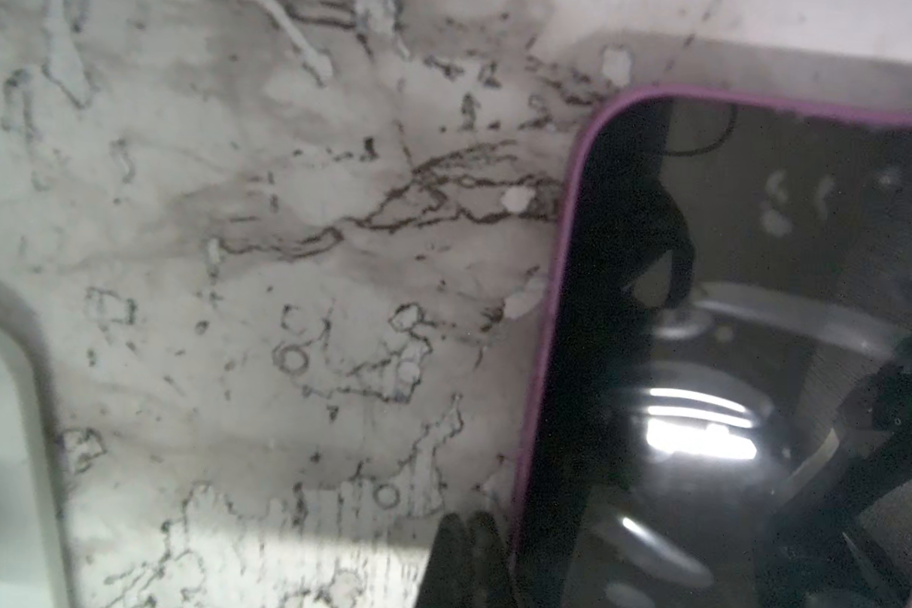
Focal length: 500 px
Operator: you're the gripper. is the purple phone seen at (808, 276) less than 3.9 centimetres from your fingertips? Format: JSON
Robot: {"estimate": false}
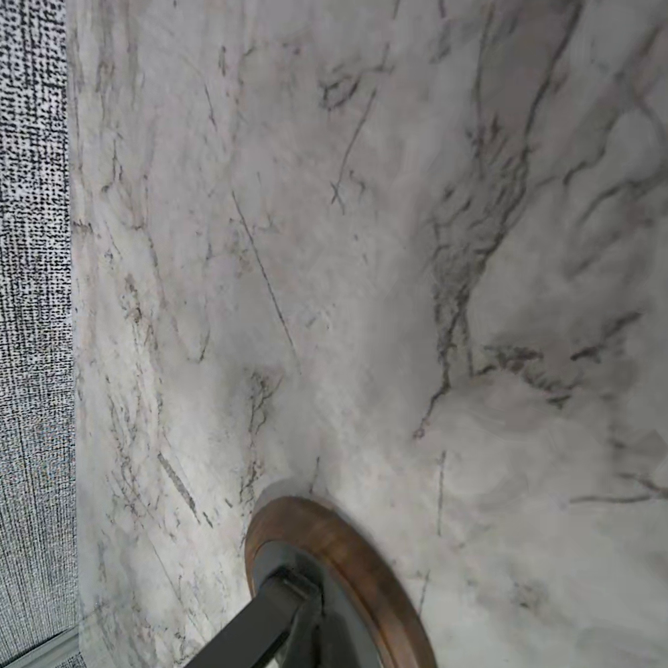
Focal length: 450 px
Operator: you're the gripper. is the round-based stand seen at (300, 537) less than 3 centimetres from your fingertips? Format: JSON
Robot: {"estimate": false}
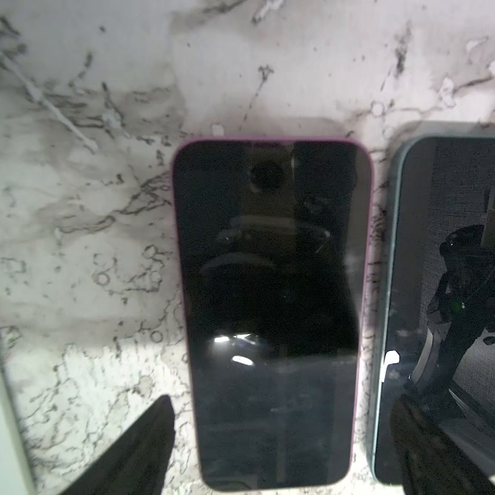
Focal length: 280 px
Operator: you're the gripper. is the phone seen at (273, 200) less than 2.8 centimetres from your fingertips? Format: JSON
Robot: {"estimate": false}
